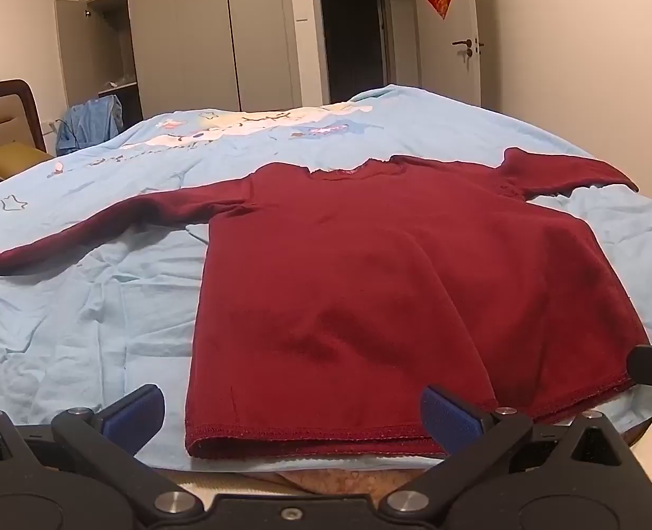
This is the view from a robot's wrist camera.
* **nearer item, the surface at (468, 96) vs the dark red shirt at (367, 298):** The dark red shirt at (367, 298)
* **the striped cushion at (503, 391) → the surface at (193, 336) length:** No striped cushion in view
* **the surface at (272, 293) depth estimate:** 12.4 inches
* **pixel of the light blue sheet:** (65, 309)
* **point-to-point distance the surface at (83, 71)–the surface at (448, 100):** 112.0 inches
